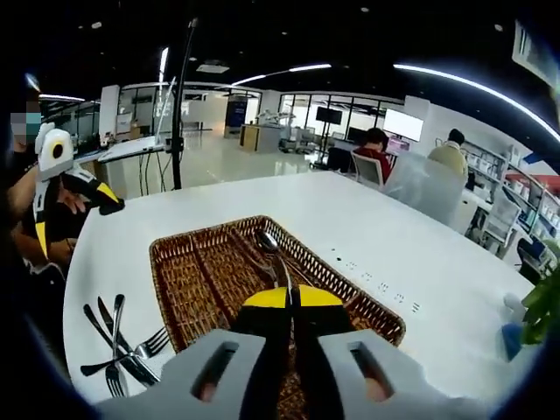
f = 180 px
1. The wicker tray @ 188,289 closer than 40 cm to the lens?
yep
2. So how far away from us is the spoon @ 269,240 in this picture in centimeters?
36.3 cm
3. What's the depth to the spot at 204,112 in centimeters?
498.2 cm
